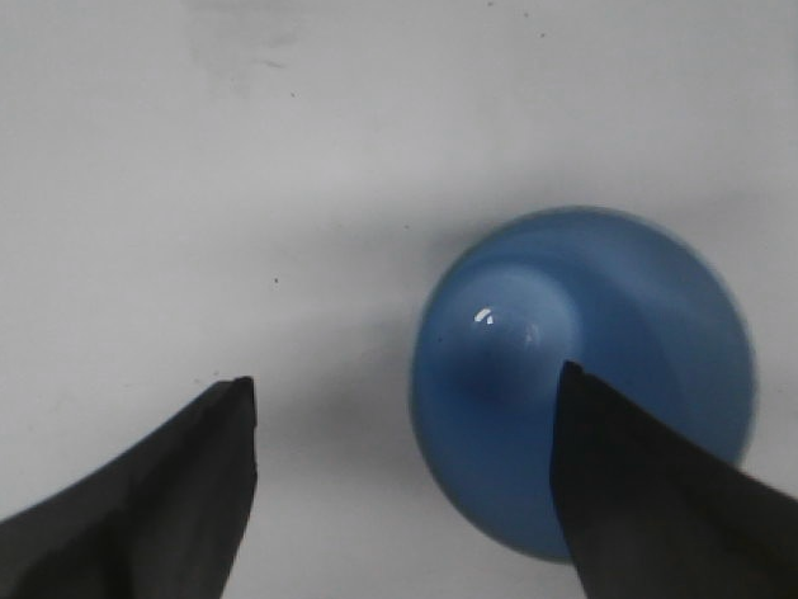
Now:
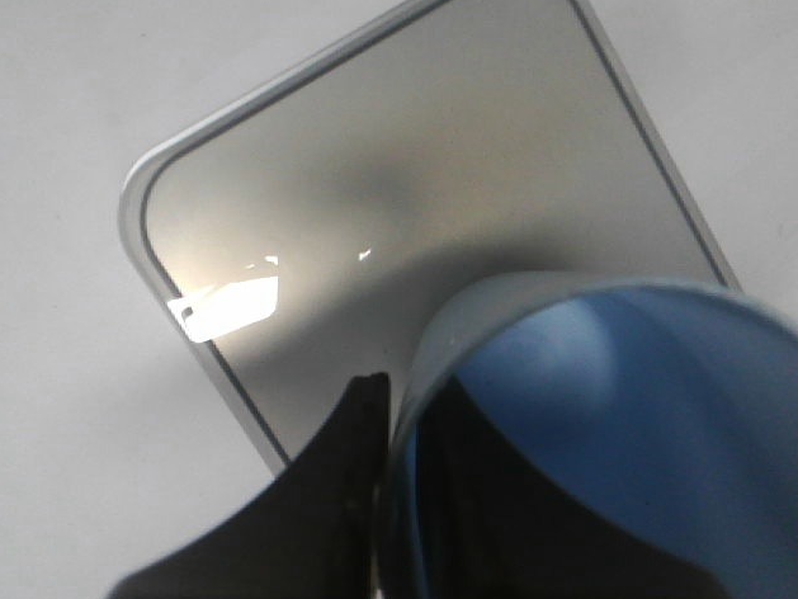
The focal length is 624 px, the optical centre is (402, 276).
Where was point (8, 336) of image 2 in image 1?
[735, 98]
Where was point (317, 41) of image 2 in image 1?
out of view
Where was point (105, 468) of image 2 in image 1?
[755, 241]
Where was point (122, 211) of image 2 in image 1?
out of view
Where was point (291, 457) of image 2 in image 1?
on the gripper
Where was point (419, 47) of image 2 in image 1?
out of view
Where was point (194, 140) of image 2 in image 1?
out of view
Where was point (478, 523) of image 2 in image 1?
on the gripper
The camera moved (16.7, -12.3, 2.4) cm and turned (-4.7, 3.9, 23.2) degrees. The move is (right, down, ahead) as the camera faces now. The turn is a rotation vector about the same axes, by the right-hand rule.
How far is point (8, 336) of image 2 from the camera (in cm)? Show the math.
Match in image 1: (735, 98)
Lens distortion: small
With the camera's turn undone = (735, 98) rotated by (4.7, -3.9, -23.2) degrees = (587, -62)
Disparity in x = 587 − 8 = 579 px
Pixels from centre = 587 − 402 = 185 px
Depth = (focal length × move right − pixels from centre × move ahead) / disparity = (624 × 16.7 − 185 × 2.4) / 579 = (10420.8 − 444) / 579 = 9976.8 / 579 = 17.2 cm
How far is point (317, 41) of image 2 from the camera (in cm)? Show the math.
Match in image 1: out of view, so can't triangulate
Depth by eye ≈ 17.6 cm
